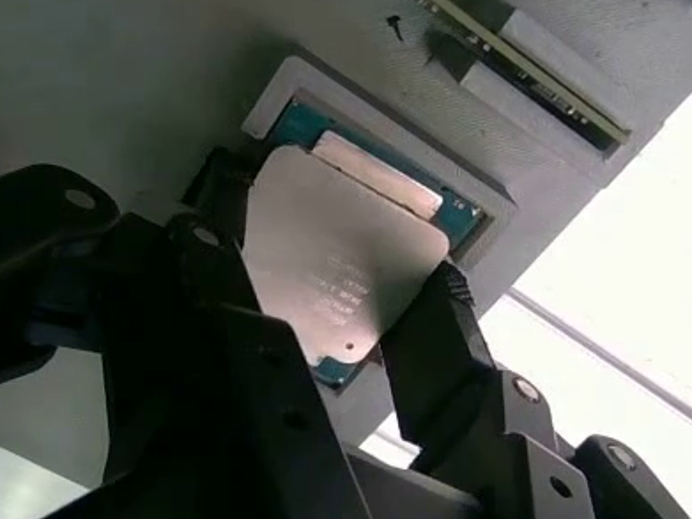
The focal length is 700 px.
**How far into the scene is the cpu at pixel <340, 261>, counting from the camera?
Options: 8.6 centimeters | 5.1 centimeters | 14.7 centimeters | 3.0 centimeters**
14.7 centimeters

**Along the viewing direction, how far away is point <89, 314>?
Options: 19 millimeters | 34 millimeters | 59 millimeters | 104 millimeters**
104 millimeters

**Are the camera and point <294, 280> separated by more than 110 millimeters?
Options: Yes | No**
Yes

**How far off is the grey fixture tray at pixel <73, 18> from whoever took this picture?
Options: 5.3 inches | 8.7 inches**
5.3 inches

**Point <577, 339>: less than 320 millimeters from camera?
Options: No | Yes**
Yes

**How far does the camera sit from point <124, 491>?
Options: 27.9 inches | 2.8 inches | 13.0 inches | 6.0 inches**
2.8 inches

